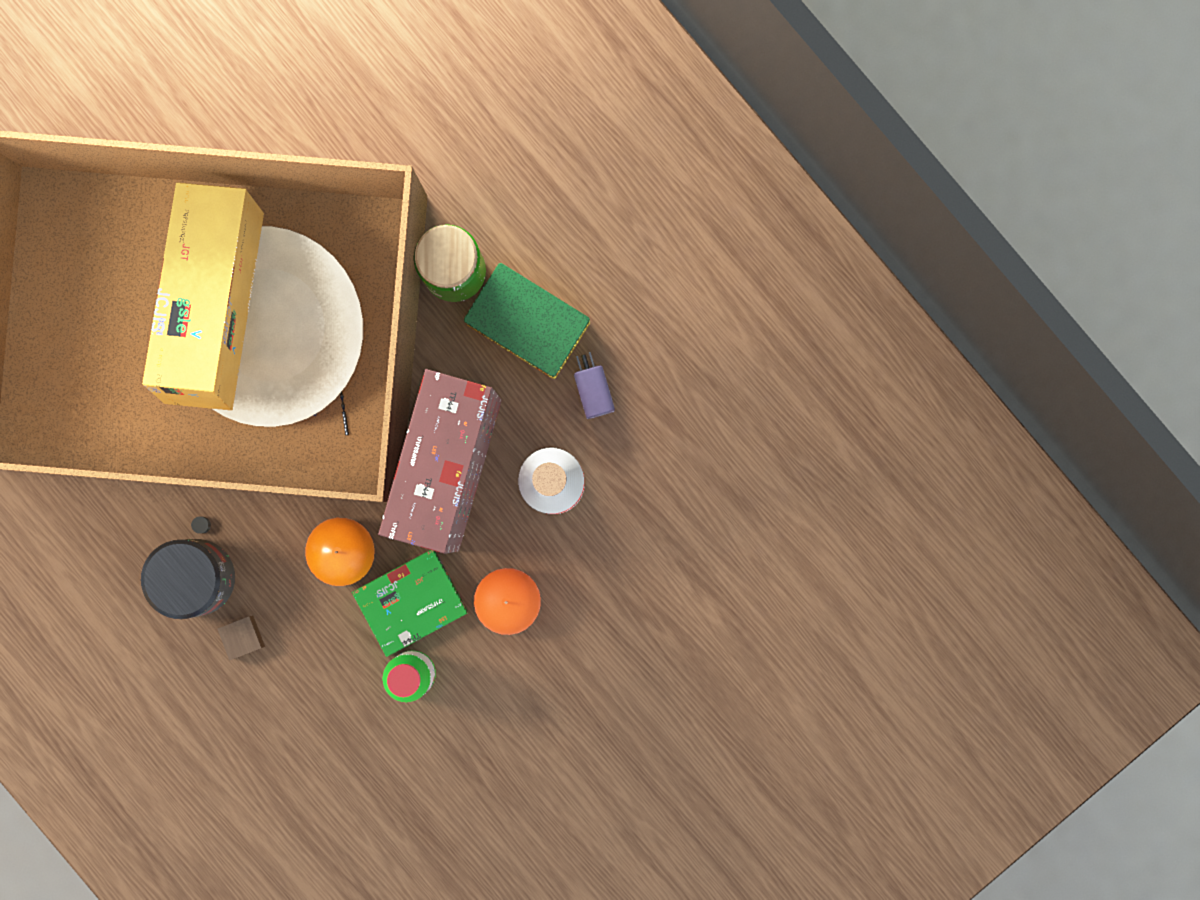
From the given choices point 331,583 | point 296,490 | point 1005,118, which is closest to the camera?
point 296,490

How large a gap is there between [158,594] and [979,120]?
1255 mm

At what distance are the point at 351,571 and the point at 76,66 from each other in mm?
564

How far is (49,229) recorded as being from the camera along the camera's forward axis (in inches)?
102.99

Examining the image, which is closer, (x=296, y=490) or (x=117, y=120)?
(x=296, y=490)

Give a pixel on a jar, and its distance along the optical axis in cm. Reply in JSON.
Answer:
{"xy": [450, 263], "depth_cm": 247.1}

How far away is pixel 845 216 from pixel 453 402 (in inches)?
20.65

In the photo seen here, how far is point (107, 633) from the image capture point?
2.61m

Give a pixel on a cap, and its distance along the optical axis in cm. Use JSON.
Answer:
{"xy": [201, 525], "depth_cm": 259.3}

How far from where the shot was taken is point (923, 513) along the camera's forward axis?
2.61m

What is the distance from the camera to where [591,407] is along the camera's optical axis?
2584 mm

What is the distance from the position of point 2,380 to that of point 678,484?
0.66 meters

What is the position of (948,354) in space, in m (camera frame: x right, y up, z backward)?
(0.338, 0.093, -2.615)

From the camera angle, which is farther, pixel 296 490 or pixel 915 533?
pixel 915 533

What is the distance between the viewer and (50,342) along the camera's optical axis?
261.3 centimetres

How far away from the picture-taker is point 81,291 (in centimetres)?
261.4

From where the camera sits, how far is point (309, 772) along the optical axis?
2604 millimetres

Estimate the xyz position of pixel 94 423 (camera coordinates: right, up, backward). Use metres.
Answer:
(-0.489, 0.026, -2.611)

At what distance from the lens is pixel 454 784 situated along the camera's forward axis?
2604 millimetres
